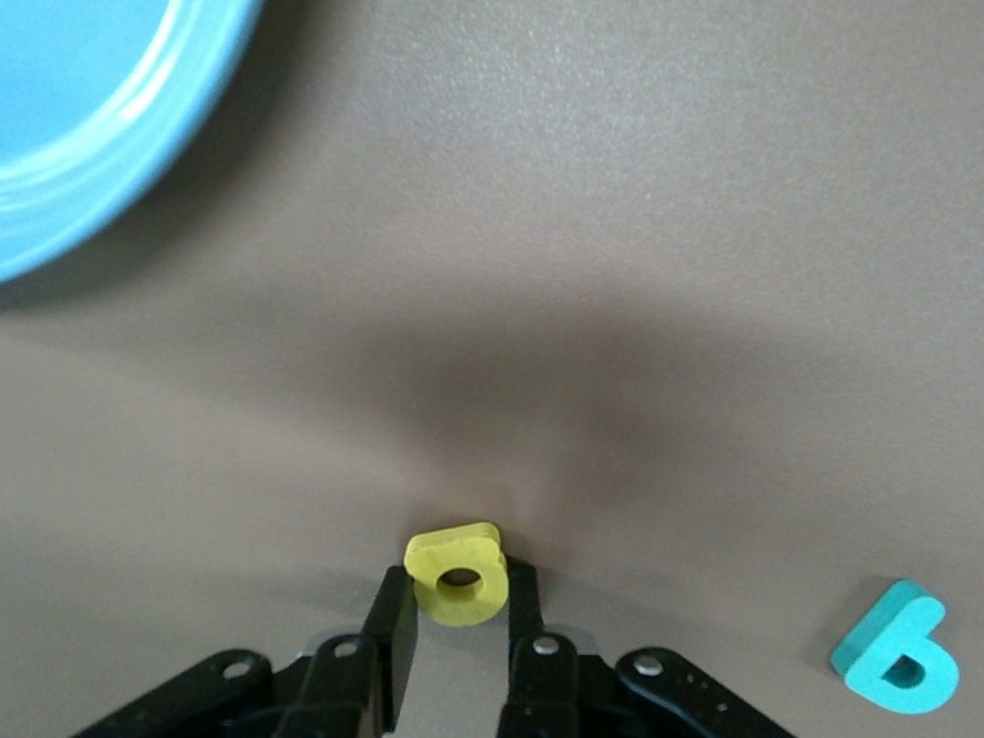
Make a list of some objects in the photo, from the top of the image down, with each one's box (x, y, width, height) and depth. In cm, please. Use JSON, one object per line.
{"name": "blue plate", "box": [0, 0, 261, 281], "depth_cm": 12.4}
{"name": "teal foam number", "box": [830, 580, 129, 135], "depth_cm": 14.6}

